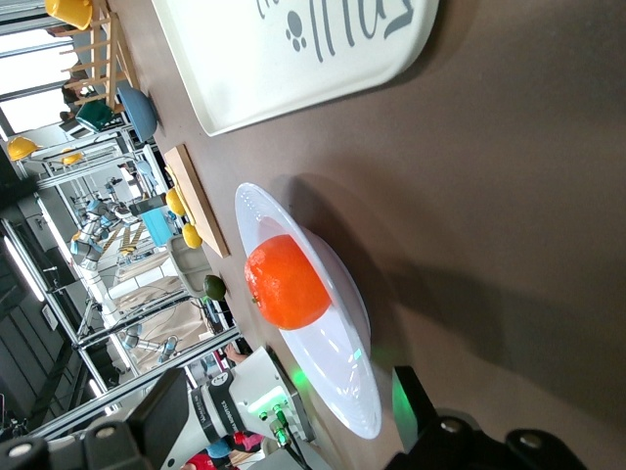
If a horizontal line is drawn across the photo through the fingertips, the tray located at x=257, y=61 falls above it.
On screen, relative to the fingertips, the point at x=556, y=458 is lower.
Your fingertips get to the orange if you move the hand 0.006 m left, 0.009 m up and 0.100 m forward.
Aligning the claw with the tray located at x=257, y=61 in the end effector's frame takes 0.027 m left and 0.165 m up.
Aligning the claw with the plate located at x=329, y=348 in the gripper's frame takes 0.025 m right and 0.062 m down.
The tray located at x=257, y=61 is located 0.199 m from the end effector's fingertips.
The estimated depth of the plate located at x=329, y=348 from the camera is 0.344 m.
